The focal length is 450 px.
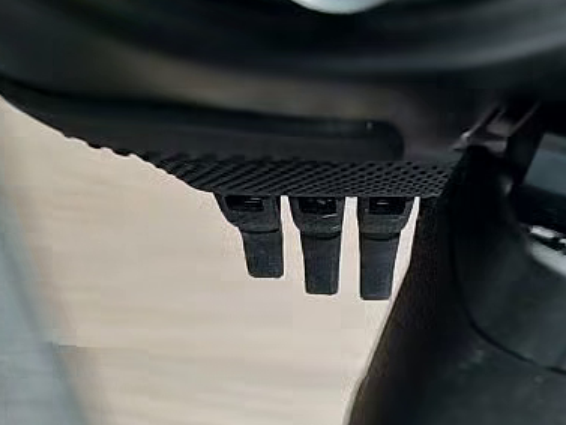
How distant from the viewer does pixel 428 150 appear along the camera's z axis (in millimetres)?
58

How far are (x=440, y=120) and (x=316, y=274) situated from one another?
0.418ft

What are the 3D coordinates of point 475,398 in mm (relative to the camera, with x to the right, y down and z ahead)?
(26, 25, 56)

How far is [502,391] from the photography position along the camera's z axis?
0.178 feet

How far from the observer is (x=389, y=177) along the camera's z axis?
0.080 metres

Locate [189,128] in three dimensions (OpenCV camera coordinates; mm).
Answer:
(-11, -10, 61)

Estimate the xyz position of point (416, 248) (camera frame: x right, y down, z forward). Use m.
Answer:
(0.020, 0.005, 0.066)

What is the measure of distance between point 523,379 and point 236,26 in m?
0.052

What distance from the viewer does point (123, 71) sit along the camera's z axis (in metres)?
0.056

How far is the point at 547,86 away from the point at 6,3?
55 mm

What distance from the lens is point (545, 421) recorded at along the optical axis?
0.176ft

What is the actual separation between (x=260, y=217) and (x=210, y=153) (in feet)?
0.279

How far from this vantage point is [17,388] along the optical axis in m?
0.581

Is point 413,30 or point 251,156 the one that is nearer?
point 413,30

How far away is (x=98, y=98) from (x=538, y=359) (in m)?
0.062

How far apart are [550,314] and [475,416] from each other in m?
0.019

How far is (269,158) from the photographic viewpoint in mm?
69

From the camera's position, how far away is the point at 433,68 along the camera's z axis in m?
0.047

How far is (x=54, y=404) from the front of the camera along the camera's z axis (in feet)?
2.000

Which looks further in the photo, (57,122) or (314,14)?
(57,122)
